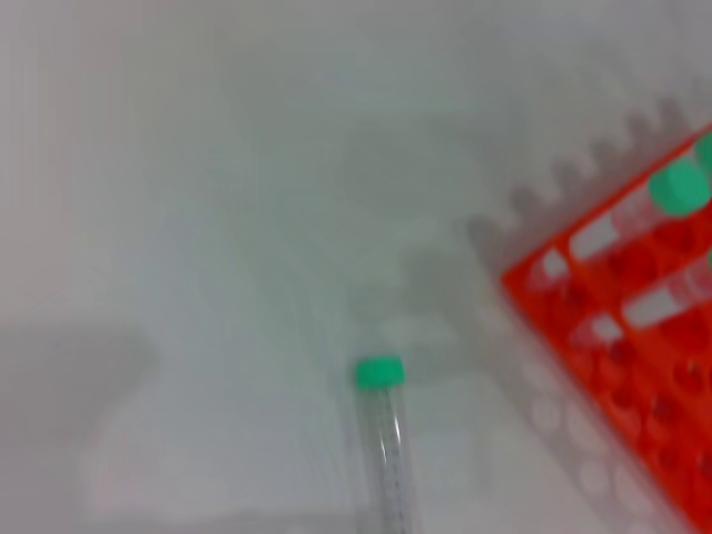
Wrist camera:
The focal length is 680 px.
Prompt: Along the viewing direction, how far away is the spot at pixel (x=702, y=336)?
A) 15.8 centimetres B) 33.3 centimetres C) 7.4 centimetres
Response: B

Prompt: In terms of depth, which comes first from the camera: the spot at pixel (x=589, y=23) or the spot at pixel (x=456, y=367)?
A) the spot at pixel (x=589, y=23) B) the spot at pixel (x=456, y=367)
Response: B

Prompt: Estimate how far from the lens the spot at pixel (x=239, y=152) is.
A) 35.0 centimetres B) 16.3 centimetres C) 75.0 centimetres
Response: A

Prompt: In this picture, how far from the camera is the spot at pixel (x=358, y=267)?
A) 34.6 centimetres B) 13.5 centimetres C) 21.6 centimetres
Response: A

